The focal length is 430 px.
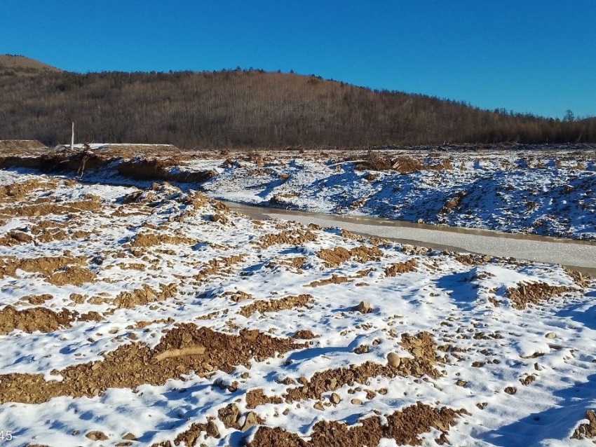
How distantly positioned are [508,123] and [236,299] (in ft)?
250

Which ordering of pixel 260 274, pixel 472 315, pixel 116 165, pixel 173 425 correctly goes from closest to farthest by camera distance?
pixel 173 425 < pixel 472 315 < pixel 260 274 < pixel 116 165

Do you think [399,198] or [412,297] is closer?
[412,297]

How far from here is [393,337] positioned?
18.7ft

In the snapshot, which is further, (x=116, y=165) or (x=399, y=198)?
(x=116, y=165)

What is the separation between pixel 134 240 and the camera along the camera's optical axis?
29.7ft

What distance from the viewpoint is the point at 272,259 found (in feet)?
29.3

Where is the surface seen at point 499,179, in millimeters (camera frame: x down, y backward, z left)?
(-2073, -19828, -9384)

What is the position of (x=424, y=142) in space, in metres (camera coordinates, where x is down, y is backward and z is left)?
(-11.84, -62.28, -18.50)

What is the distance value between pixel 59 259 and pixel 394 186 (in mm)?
17440

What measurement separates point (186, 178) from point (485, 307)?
26.4m

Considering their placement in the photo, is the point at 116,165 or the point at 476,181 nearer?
the point at 476,181

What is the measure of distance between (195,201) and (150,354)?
876 centimetres

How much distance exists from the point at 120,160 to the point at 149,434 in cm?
3443

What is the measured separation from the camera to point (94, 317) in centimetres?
584

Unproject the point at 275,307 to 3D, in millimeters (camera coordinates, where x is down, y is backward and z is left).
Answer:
(1307, -6645, 355)

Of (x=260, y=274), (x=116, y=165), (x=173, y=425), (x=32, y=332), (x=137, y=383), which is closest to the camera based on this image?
(x=173, y=425)

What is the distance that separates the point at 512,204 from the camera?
17719 mm

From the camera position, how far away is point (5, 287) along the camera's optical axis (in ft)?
20.7

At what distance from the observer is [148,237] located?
9289mm

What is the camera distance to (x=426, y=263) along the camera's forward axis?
9.56m

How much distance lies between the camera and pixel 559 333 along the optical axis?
6043 millimetres

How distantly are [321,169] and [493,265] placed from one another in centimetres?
1758
